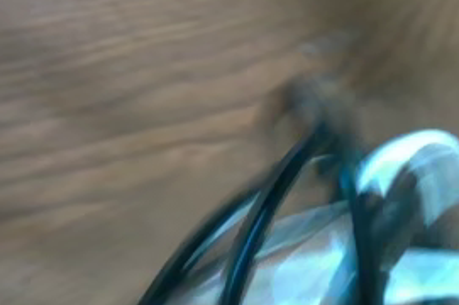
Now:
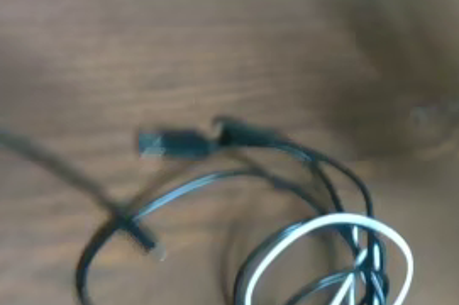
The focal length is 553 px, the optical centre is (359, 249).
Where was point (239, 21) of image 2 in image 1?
out of view
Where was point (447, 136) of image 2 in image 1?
[346, 66]
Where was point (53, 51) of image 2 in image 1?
out of view
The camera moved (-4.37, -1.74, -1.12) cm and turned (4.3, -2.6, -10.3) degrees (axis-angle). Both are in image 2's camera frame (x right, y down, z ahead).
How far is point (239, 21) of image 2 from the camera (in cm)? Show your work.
Same point in image 1: out of view, so can't triangulate
Estimated depth: about 36.2 cm
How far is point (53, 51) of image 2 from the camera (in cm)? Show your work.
Same point in image 1: out of view, so can't triangulate
Estimated depth: about 28.1 cm
